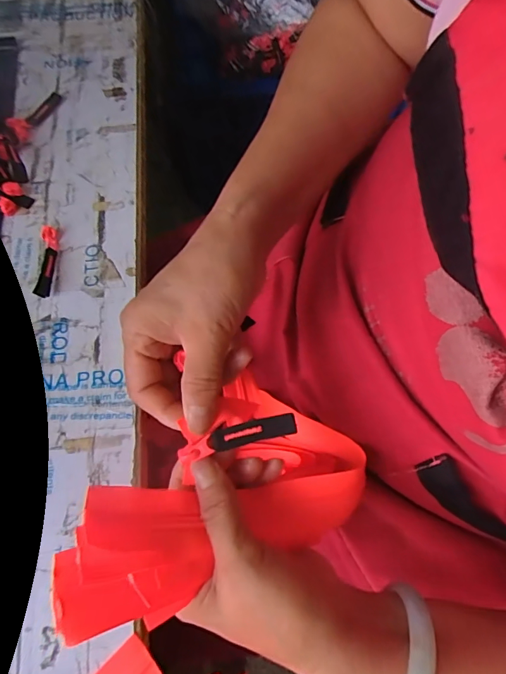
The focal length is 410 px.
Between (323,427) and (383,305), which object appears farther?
(323,427)

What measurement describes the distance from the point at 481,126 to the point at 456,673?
24.9 cm

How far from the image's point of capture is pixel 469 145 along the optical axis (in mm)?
163

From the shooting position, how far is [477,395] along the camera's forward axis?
0.202 metres

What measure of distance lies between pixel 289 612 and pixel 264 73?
2.468 ft

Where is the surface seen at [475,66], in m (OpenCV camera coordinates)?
(0.088, -0.107, 0.162)

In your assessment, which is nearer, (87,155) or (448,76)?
(448,76)

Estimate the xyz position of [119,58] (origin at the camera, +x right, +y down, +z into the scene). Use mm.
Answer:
(-148, -310, 453)

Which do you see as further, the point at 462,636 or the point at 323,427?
the point at 323,427

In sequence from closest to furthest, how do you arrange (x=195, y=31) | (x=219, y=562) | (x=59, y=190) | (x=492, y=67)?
(x=492, y=67) → (x=219, y=562) → (x=59, y=190) → (x=195, y=31)

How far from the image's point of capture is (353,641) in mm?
198

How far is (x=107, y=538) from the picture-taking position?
0.632 ft

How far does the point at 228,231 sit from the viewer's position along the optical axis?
23.2cm

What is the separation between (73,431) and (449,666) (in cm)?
27.7

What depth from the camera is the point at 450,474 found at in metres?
0.263

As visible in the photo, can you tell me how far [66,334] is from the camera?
34.3 centimetres

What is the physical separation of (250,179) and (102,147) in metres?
0.240

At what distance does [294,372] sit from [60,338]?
0.201 metres

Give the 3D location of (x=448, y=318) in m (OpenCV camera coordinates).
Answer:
(0.102, -0.009, 0.214)

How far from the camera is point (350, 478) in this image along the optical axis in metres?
0.255

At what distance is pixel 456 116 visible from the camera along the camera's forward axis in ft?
0.553

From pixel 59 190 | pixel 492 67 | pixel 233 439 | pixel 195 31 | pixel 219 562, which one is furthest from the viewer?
pixel 195 31

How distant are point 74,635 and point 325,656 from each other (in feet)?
0.372
